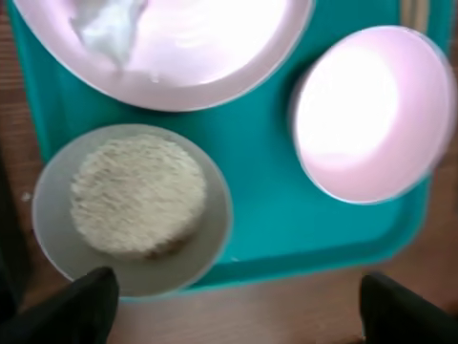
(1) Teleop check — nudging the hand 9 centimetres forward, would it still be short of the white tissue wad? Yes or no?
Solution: Yes
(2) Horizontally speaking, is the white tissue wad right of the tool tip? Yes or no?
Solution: No
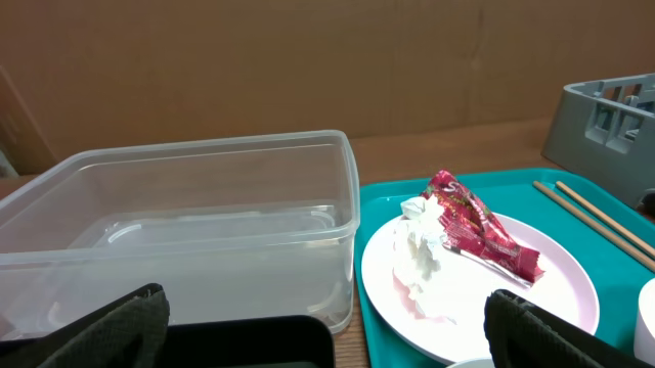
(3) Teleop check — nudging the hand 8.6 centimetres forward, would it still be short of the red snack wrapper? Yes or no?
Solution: Yes
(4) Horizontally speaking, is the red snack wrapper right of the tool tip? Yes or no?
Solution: Yes
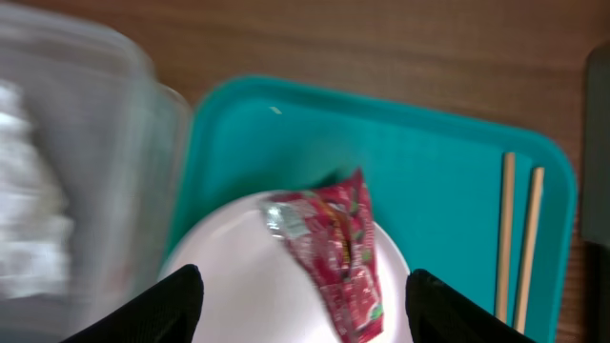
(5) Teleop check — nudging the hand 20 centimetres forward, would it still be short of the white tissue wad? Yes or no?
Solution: No
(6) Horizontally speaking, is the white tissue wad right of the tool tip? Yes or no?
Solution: No
